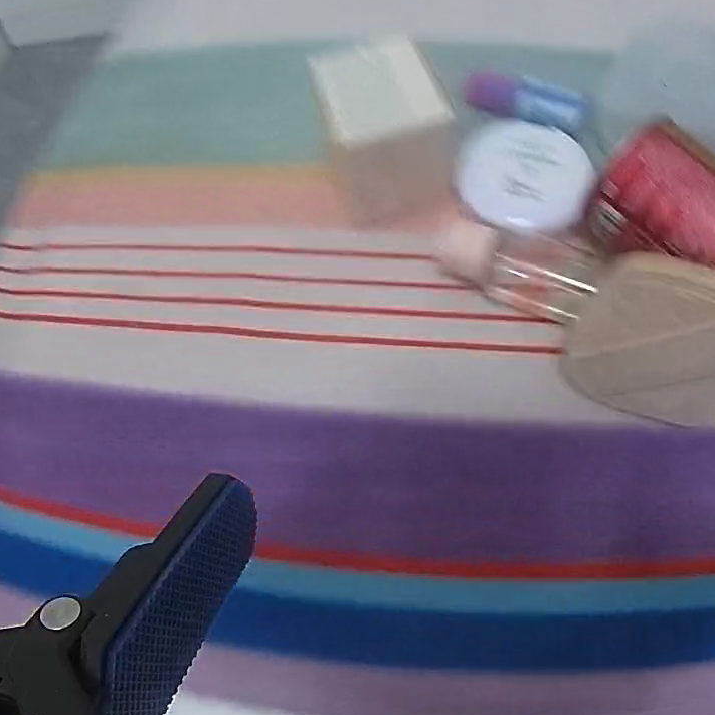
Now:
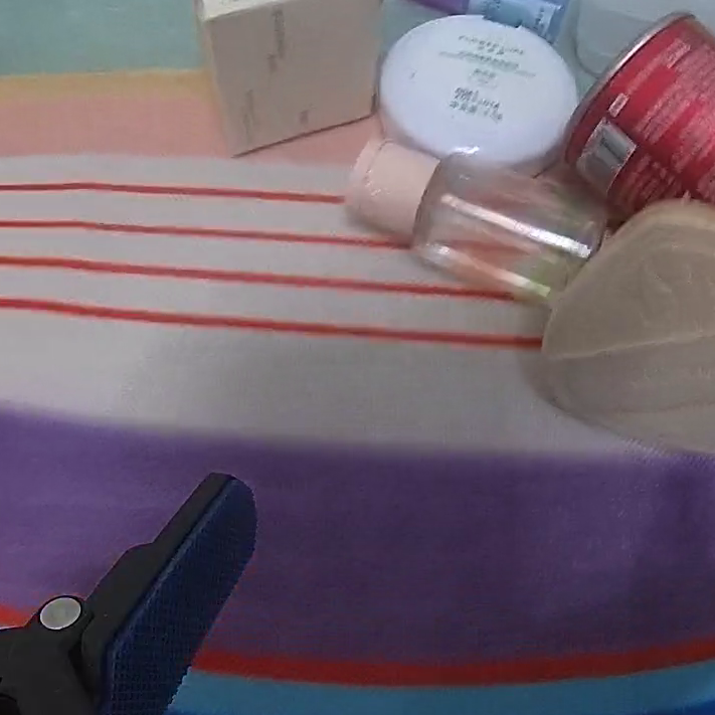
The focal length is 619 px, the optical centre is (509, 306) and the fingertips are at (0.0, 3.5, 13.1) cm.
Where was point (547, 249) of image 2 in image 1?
[570, 288]
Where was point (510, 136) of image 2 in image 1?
[545, 210]
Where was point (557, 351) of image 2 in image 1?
[574, 353]
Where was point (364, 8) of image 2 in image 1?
[442, 131]
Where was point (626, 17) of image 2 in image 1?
[625, 118]
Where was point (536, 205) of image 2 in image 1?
[563, 258]
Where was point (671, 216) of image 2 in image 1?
[635, 264]
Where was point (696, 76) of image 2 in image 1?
[661, 167]
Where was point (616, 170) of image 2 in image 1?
[614, 232]
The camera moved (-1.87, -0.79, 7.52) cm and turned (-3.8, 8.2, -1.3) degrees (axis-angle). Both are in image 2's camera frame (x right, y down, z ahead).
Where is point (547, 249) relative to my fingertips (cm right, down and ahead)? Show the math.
Same point in image 1: (570, 288)
Lens distortion: small
Corrected for the turn = (570, 288) rotated by (3.8, -8.2, 1.3) degrees = (482, 247)
Parallax in x = 482 - 547 = -65 px
Pixels from centre = 482 - 509 = -27 px
Depth = (focal length · move right - pixels from centre · move ahead) / parallax = (619 · (-1.87) - (-27) · 7.52) / (-65) = (-1157.53 - (-203.04)) / (-65) = -954.49 / (-65) = 14.7 cm
Right of the camera = (x - centre x) · depth / focal length = (547 - 509) · 14.7 / 619 = 0.9 cm
Down from the camera = (y - centre y) · depth / focal length = (249 - 306) · 14.7 / 619 = -1.4 cm
Offset = (right, down, depth) - fingertips = (0.9, -1.4, 14.7) - (0.0, 3.5, 13.1) = (0.9, -4.9, 1.6) cm
Between the fingers? no
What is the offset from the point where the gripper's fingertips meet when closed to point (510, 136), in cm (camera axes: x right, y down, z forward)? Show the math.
Same point in image 1: (545, 210)
Lens distortion: small
Corrected for the turn = (545, 210) rotated by (3.8, -8.2, 1.3) degrees = (459, 167)
Parallax in x = 459 - 510 = -51 px
Pixels from centre = 459 - 509 = -50 px
Depth = (focal length · move right - pixels from centre · move ahead) / parallax = (619 · (-1.87) - (-50) · 7.52) / (-51) = (-1157.53 - (-376)) / (-51) = -781.53 / (-51) = 15.3 cm
Right of the camera ≈ 0.0 cm
Down from the camera ≈ -4.4 cm
Offset = (right, down, depth) - fingertips = (0.0, -4.4, 15.3) - (0.0, 3.5, 13.1) = (0.0, -7.9, 2.2) cm
Between the fingers? no
